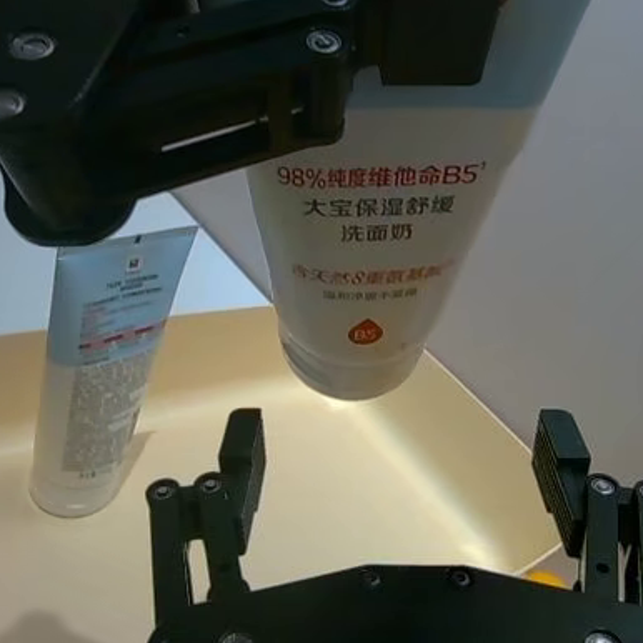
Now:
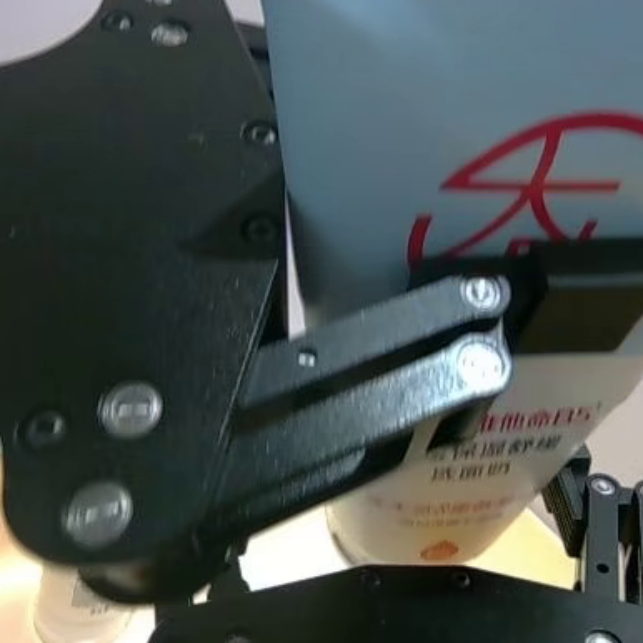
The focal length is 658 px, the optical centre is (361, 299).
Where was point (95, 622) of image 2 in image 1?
[85, 487]
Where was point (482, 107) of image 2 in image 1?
out of view
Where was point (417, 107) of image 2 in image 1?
out of view
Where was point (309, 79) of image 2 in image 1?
out of view
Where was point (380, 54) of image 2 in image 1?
out of view
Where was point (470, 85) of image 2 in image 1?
out of view
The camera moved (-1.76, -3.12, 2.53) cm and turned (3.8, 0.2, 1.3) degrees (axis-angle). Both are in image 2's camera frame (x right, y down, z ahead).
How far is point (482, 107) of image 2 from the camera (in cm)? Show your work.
Match in image 1: out of view, so can't triangulate
Depth ≈ 7.3 cm
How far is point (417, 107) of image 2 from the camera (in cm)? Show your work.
Match in image 1: out of view, so can't triangulate
Depth ≈ 7.2 cm
